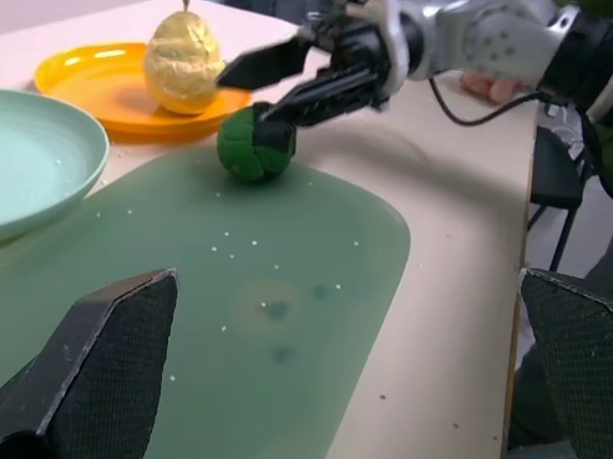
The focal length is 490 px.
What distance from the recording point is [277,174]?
368 mm

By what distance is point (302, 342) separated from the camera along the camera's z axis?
255 millimetres

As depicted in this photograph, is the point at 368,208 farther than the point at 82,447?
Yes

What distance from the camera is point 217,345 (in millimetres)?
244

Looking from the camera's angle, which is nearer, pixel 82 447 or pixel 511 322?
pixel 82 447

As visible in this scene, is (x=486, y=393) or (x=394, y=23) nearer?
(x=486, y=393)

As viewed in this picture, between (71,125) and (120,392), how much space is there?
358 millimetres

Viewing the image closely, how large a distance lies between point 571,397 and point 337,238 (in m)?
0.250

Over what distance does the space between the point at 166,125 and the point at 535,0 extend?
28.7 cm

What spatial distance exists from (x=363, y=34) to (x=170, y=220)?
0.183m

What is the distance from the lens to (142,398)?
0.264ft

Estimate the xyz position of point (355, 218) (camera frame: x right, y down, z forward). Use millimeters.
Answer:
(35, -8, 353)

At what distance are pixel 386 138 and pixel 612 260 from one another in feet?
1.092

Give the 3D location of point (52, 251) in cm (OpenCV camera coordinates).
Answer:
(-14.5, 1.3, 28.0)

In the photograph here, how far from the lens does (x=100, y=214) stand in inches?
12.36

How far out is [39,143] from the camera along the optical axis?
0.370 metres

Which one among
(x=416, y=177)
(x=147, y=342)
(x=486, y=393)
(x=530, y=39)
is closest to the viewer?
(x=147, y=342)

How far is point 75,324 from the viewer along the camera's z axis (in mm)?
70

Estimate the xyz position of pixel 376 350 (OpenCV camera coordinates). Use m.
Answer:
(0.037, 0.064, 0.261)

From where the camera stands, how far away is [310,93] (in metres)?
0.332

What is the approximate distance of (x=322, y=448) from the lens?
21.0cm

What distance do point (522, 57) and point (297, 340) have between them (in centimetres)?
26.1

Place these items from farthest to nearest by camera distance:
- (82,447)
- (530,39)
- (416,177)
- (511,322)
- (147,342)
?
1. (416,177)
2. (530,39)
3. (511,322)
4. (147,342)
5. (82,447)
